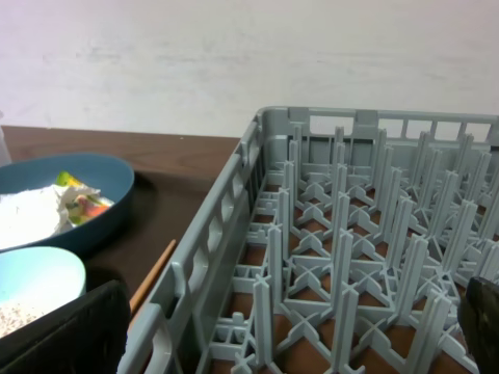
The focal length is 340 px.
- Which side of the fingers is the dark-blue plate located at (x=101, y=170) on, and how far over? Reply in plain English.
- Should be 250 mm left.
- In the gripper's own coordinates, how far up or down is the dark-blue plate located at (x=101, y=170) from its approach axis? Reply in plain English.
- Shift 95 mm down.
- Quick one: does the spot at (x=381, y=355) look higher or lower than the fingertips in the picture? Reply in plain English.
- The spot at (x=381, y=355) is lower in the picture.
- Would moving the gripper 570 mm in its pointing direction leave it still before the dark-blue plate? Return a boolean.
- false
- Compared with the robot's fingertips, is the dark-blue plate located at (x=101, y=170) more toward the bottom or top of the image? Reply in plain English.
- The dark-blue plate located at (x=101, y=170) is closer to the top edge than the robot's fingertips.
